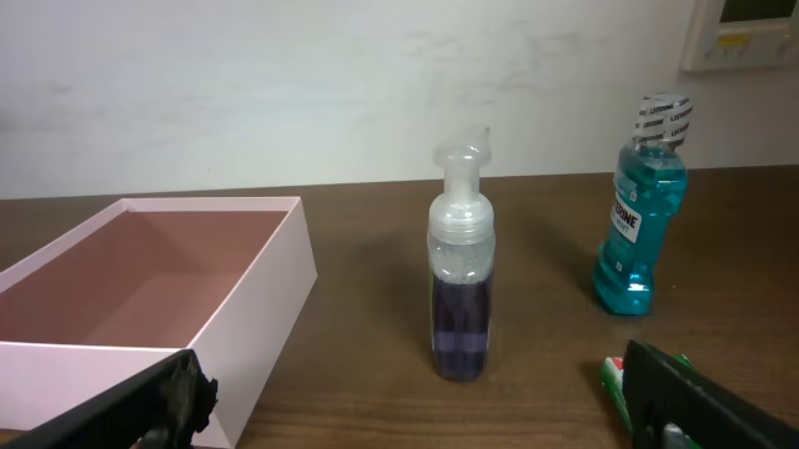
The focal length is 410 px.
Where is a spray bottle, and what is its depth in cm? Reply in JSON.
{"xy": [462, 241], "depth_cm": 23.9}
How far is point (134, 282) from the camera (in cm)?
41.5
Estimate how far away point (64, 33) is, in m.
0.553
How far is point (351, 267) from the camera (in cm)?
43.3
